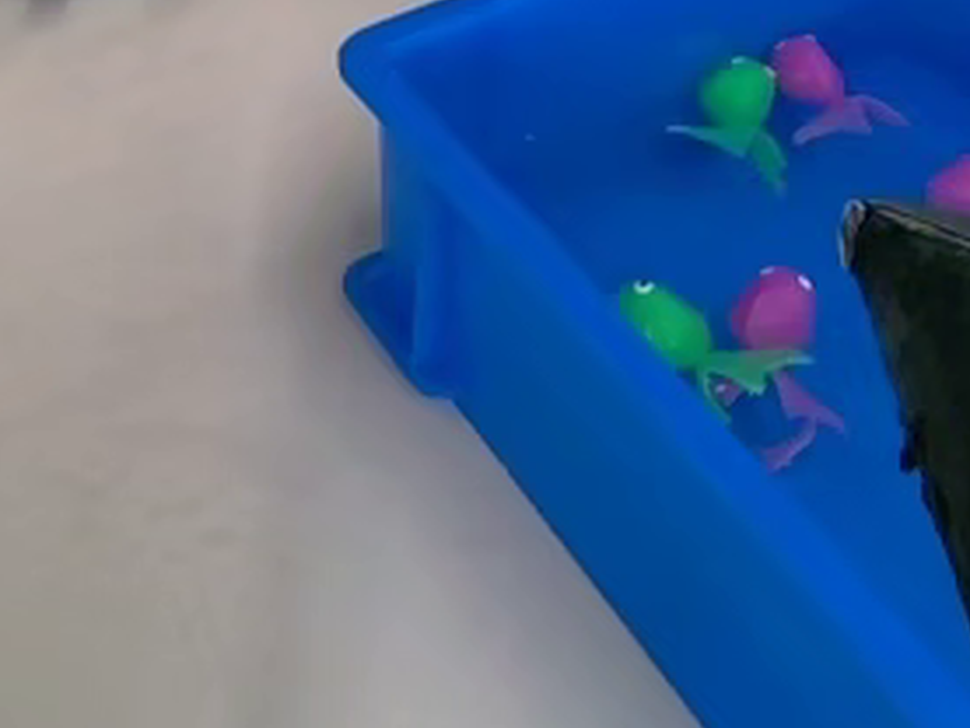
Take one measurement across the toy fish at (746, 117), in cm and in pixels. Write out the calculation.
Real size: about 2.3 cm
Opposite edges: (727, 153), (772, 70)
Size in pixels = sqrt((772 - 727)^2 + (153 - 70)^2) = 94 px
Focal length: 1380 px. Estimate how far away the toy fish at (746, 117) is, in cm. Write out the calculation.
Depth = focal length * real size / size in pixels = 1380 * 2.3 / 94 = 33.8 cm
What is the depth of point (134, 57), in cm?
41.3
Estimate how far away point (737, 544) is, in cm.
22.4
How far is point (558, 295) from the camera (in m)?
0.250
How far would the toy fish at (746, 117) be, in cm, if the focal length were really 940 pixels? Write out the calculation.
Depth = focal length * real size / size in pixels = 940 * 2.3 / 94 = 23.0 cm
